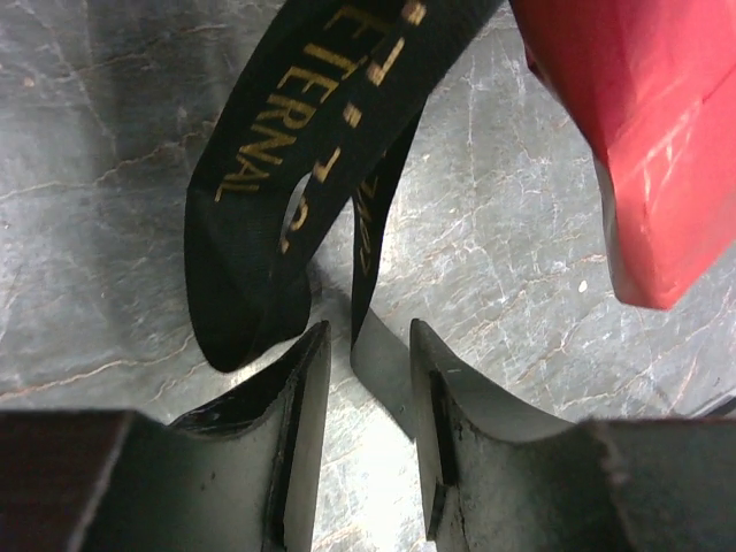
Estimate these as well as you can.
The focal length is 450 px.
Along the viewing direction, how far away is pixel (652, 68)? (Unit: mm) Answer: about 67 millimetres
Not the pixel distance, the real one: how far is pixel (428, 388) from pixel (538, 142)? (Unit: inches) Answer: about 5.8 inches
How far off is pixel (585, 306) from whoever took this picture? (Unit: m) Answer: about 0.257 metres
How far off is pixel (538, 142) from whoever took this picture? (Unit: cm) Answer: about 20.1 centimetres
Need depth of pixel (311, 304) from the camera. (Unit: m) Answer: about 0.157 metres
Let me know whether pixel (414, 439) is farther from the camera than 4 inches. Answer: yep
